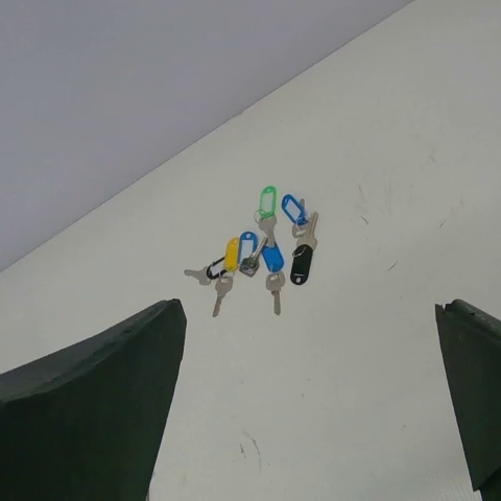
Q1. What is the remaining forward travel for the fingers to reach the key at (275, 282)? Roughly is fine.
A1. 23 centimeters.

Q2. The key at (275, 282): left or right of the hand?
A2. Left.

